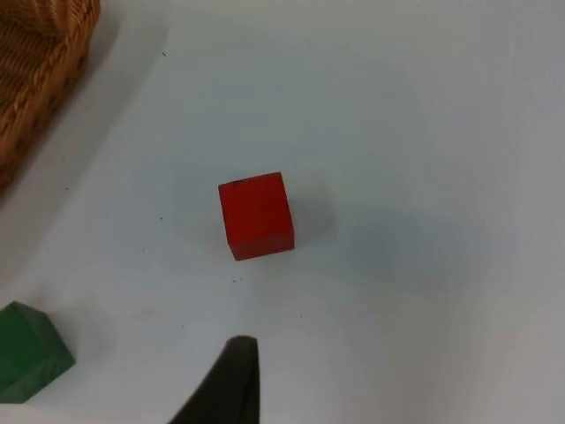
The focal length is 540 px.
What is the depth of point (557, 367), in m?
0.401
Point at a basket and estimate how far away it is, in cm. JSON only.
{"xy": [46, 34], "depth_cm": 51.0}
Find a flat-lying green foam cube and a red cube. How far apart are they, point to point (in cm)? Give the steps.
Flat-lying green foam cube: at (36, 357), depth ≈ 36.9 cm
Red cube: at (258, 220), depth ≈ 39.7 cm
Offset in the image plane ≈ 17.6 cm
Depth offset = 39.7 − 36.9 = 2.8 cm
Distance = √(offset in the image plane² + depth offset²) = √(17.6² + 2.8²) = 17.8 cm
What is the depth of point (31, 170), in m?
0.472
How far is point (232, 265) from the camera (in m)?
0.437
